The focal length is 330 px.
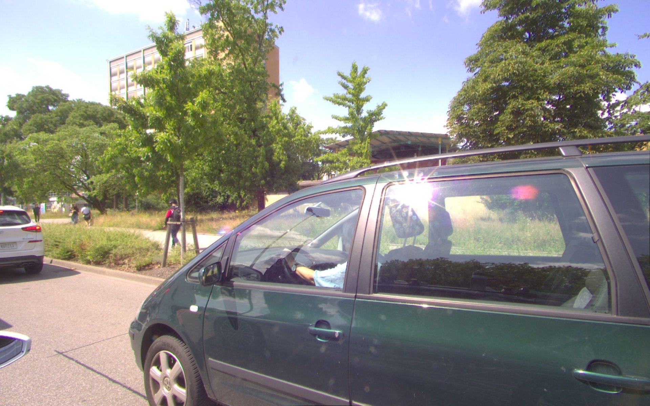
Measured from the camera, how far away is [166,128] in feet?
25.1

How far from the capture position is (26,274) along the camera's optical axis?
26.0ft

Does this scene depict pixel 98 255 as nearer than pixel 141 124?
No

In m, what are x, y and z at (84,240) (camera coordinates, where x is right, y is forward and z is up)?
(-7.09, 9.77, -0.88)

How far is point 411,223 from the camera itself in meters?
1.69

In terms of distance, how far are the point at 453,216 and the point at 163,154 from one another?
7.40 meters

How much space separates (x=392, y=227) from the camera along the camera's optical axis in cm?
170

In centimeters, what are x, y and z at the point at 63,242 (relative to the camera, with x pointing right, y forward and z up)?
(-824, 1045, -100)

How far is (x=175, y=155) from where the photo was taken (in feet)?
24.0

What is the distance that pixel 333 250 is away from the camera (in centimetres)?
329

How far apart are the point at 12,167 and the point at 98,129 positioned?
15.7m

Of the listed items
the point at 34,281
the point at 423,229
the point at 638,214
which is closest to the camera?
the point at 638,214

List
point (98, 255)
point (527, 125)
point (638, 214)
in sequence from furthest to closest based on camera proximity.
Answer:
point (527, 125)
point (98, 255)
point (638, 214)

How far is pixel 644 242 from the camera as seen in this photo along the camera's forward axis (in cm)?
112

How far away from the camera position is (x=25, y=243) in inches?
298

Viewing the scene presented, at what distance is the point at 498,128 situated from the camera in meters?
13.3

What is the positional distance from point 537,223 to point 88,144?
3346cm

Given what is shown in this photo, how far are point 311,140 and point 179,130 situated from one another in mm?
10285

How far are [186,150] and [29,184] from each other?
81.2 ft

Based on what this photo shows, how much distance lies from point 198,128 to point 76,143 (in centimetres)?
2671

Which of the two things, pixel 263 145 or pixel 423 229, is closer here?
pixel 423 229

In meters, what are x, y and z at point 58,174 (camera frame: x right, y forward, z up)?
(-21.64, 26.94, 2.75)

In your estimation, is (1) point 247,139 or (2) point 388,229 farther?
(1) point 247,139
